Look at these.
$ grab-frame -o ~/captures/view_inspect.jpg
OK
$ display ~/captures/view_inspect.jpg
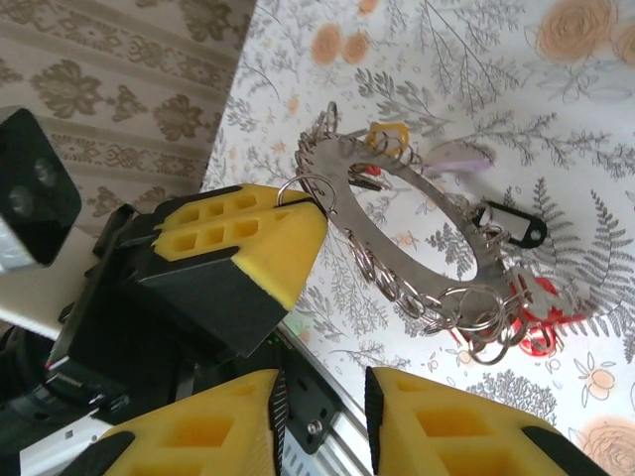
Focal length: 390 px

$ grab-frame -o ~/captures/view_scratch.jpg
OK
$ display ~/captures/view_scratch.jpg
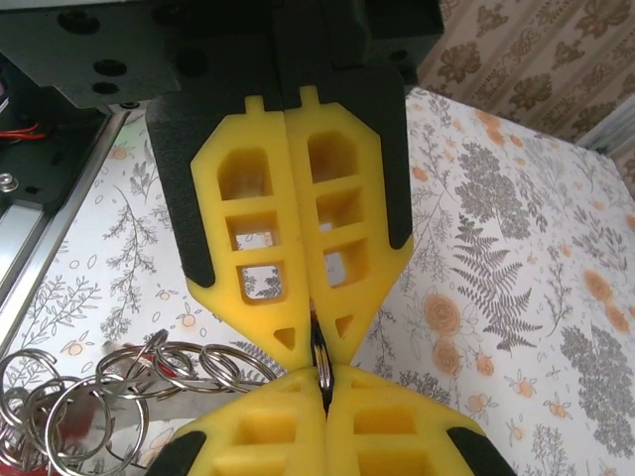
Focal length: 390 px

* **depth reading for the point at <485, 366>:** 34.6 cm
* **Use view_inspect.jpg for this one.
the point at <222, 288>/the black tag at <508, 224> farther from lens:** the black tag at <508, 224>
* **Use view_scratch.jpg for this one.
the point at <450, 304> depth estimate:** 37.0 cm
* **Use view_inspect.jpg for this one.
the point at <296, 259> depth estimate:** 14.8 cm
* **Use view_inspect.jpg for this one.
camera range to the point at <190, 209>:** 16.2 cm
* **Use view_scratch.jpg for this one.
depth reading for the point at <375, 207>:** 8.7 cm
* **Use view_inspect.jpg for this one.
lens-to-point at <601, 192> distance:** 22.2 cm
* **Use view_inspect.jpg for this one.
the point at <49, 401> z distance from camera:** 16.1 cm
